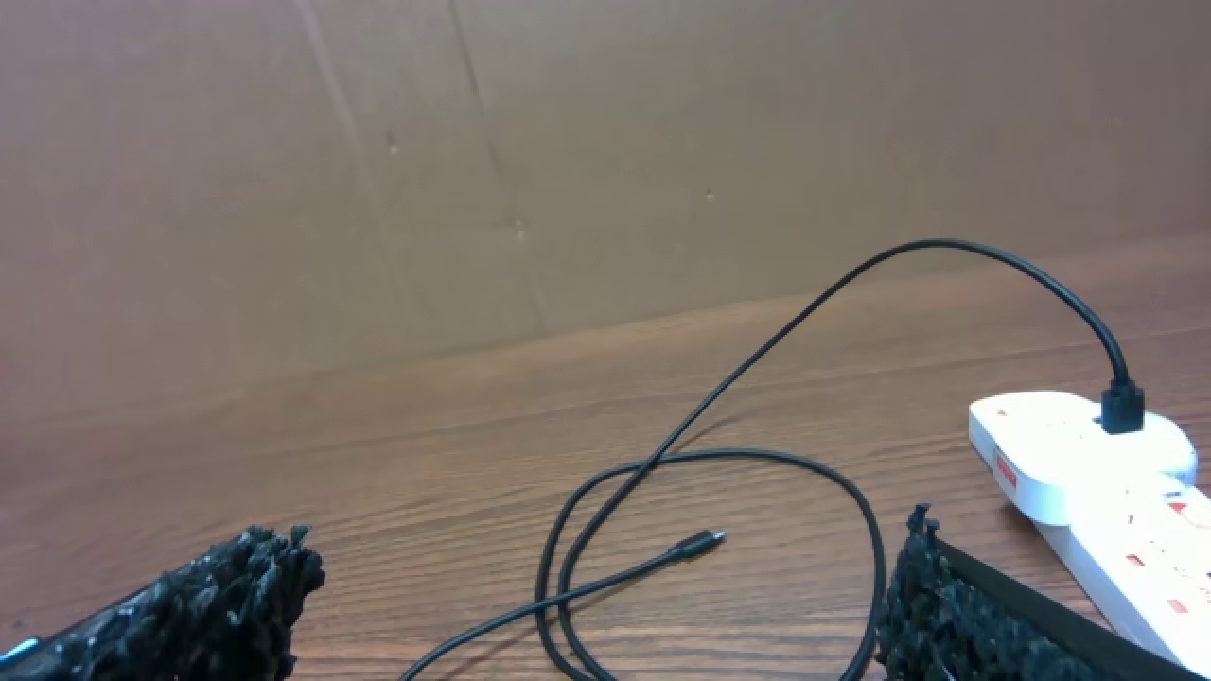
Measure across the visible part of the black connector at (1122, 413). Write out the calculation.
Actual size ≈ 2.2 cm
Opposite edges: (1122, 383), (1122, 432)
Size in the image = 432 − 383 = 49 px
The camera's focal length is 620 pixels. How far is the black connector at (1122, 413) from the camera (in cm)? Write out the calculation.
Depth = focal length × actual size ÷ size in the image = 620 × 2.2 ÷ 49 = 27.8 cm
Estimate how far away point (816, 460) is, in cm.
38.6
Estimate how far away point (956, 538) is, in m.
0.308
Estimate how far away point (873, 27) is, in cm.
50.9
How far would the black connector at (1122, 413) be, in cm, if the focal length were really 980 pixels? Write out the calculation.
Depth = focal length × actual size ÷ size in the image = 980 × 2.2 ÷ 49 = 44.0 cm
